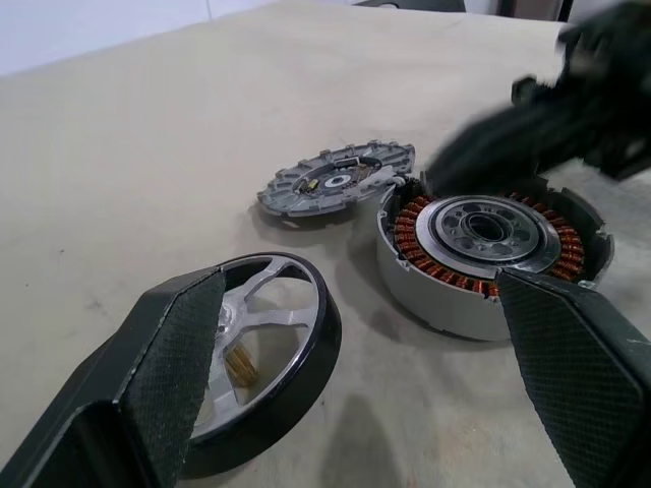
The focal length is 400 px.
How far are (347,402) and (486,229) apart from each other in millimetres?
96

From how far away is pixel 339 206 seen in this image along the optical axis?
0.202 m

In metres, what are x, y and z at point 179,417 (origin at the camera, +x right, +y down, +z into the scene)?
(-0.027, 0.031, 0.072)

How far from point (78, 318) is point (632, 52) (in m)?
0.245

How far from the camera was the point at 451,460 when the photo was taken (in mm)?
123

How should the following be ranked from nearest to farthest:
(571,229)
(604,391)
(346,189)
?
1. (604,391)
2. (571,229)
3. (346,189)

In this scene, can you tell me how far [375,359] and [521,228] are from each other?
0.083 m

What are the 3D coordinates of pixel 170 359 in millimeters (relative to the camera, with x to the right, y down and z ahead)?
(-27, 20, 70)

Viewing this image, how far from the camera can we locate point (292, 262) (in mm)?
145

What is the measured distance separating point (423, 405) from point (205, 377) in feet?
0.271

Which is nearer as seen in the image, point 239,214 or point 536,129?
point 536,129

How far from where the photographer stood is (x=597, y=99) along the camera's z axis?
0.492 feet

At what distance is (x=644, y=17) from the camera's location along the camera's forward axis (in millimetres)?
139

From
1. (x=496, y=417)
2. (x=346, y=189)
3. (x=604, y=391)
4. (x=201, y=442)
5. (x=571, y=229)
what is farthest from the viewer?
(x=346, y=189)

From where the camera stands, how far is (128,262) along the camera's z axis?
0.673ft

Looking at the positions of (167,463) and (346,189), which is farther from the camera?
(346,189)

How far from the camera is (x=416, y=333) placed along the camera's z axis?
159 mm

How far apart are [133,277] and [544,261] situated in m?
0.186

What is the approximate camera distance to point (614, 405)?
0.198ft

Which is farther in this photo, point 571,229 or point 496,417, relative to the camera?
point 571,229

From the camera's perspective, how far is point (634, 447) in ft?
0.187

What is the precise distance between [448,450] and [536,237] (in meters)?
0.092

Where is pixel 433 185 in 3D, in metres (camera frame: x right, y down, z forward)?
(0.043, -0.024, 0.159)
